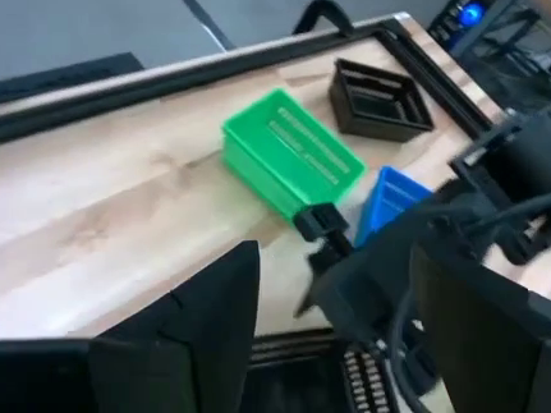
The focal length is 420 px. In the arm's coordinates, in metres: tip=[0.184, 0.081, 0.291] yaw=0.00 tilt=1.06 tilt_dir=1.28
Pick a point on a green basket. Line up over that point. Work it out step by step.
Green basket: pixel (288, 156)
Where the gripper would land: below the picture
Offset right in the picture: about 0.122 m
Offset up in the picture: about 0.308 m
Picture right, in the arm's axes = (cos(yaw), sin(yaw)) = (cos(0.00), sin(0.00)) = (1.000, 0.000)
Picture up, in the arm's axes = (-sin(yaw), cos(yaw)) = (0.000, 1.000)
Move = offset right * picture right + offset up * picture up = 0.122 * (1.000, 0.000) + 0.308 * (0.000, 1.000) = (0.122, 0.308) m
Goal = tip + move = (0.184, 0.081) + (0.122, 0.308) = (0.306, 0.389) m
Length of the move = sqrt(0.122^2 + 0.308^2) = 0.331 m
Lined up before the move (within 0.02 m)? 0.331 >= 0.02, so no
